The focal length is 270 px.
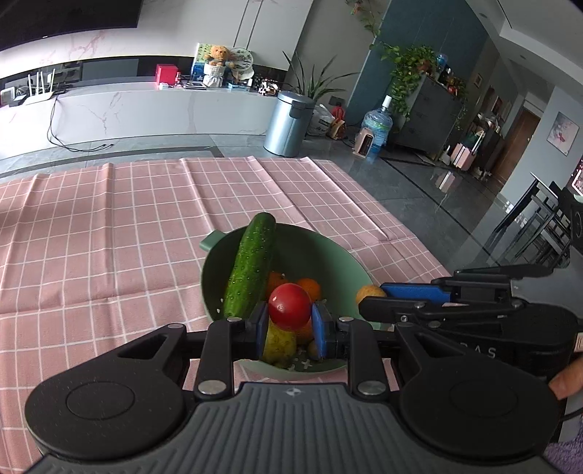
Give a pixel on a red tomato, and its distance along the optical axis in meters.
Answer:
(290, 306), 0.143 meters

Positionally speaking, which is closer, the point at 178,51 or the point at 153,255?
the point at 153,255

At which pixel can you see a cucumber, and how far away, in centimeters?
(251,266), 25.8 centimeters

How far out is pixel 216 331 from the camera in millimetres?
93

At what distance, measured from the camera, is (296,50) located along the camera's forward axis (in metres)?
1.745

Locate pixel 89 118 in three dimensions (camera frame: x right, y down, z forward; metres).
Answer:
(-1.185, -0.728, 1.121)

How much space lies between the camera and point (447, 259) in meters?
1.466

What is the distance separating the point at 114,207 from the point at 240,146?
1.388 m

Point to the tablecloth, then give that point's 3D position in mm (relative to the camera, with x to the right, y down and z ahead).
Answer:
[109,237], at (-269, -9, 334)

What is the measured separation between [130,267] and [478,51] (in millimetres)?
4658

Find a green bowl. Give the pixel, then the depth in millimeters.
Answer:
(339, 263), 350 millimeters

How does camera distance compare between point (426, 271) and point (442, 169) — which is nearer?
point (426, 271)

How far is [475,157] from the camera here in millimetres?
3663

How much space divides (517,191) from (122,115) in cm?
486.1

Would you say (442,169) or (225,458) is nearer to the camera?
(225,458)

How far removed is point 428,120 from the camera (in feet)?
8.692

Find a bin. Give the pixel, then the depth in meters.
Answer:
(288, 124), 1.569 meters

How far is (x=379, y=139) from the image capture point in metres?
2.343

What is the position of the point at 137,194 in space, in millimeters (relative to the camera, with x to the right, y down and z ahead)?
(-276, -88, 422)

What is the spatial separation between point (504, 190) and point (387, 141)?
255.4 centimetres

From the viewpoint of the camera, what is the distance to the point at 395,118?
2.487 meters

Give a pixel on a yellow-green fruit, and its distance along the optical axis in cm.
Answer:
(279, 345), 24.1 cm

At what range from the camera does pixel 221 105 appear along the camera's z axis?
61.82 inches
